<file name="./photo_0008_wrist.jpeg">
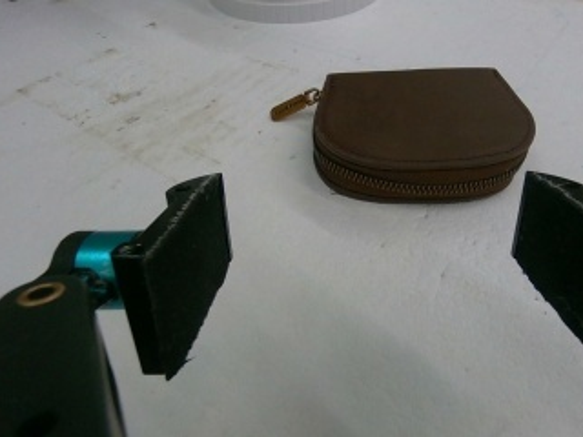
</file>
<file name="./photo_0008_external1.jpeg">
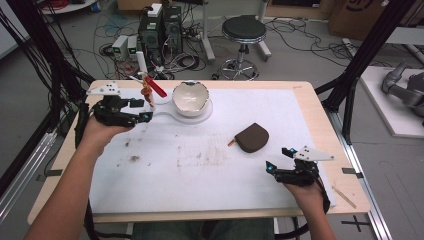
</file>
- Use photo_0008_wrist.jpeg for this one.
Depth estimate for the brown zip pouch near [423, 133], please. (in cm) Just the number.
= 18.5
